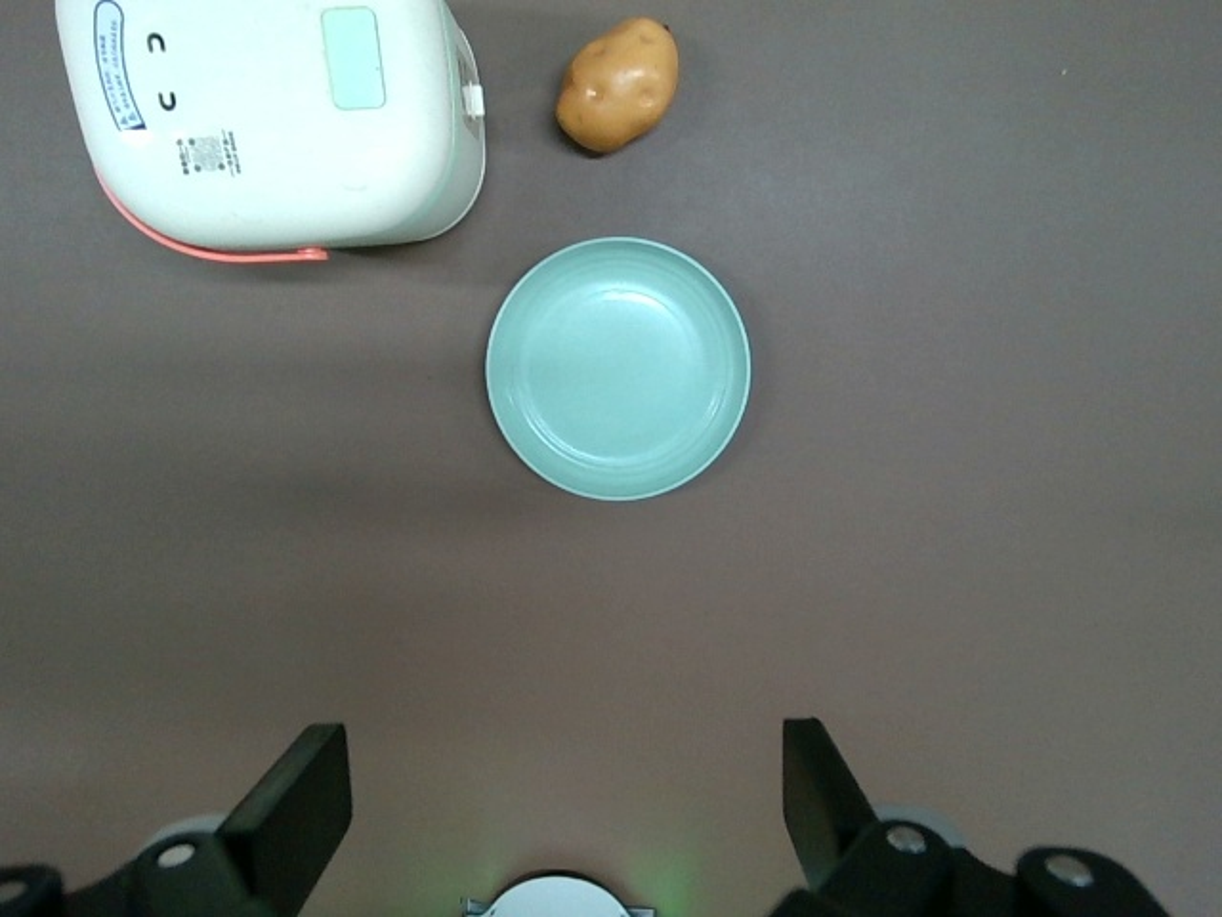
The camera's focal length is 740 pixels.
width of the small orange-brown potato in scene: 8.8 centimetres.
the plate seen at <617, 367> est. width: 19.9 centimetres.
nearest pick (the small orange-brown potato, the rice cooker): The rice cooker.
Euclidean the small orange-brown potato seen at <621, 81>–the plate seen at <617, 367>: 19.8 centimetres.
